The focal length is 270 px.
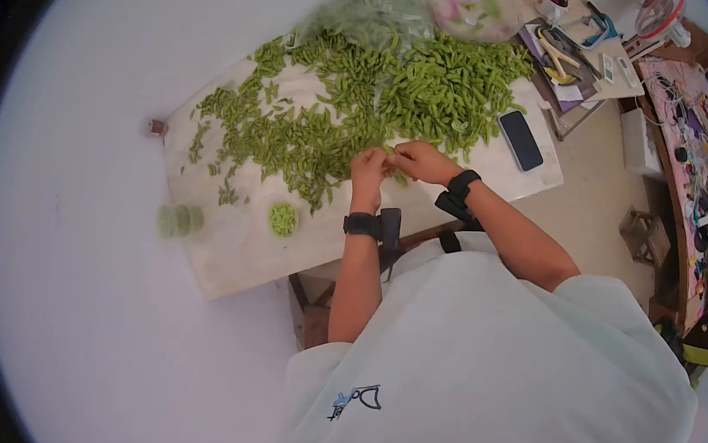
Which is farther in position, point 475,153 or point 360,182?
point 475,153

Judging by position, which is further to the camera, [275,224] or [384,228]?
[275,224]

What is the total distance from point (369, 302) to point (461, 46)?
2.073 feet

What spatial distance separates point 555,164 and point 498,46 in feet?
1.18

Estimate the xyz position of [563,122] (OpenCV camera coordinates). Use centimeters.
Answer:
(121.9, -62.1, 112.3)

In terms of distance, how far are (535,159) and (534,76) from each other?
0.27 meters

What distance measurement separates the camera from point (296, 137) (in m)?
0.67

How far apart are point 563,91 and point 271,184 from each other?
0.89 m

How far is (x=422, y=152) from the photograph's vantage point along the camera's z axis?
42.6 cm

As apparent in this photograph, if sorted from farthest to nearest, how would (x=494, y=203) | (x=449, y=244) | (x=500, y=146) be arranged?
(x=500, y=146)
(x=449, y=244)
(x=494, y=203)

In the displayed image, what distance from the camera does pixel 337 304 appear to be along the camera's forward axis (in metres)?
0.39

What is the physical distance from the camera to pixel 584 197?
1158mm

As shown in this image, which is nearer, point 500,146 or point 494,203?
point 494,203

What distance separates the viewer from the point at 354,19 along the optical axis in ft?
1.74

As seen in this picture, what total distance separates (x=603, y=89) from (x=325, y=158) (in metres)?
0.93

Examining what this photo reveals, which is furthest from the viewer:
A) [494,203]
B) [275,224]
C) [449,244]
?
[275,224]

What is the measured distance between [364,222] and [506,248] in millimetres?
231

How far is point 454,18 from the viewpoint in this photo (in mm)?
557

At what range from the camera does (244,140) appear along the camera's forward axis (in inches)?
27.97

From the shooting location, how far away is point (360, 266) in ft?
1.35

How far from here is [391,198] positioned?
0.75 m

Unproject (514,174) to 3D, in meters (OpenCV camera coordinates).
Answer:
(0.407, -0.126, 0.580)

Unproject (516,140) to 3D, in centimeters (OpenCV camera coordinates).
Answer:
(40.6, -21.4, 55.9)
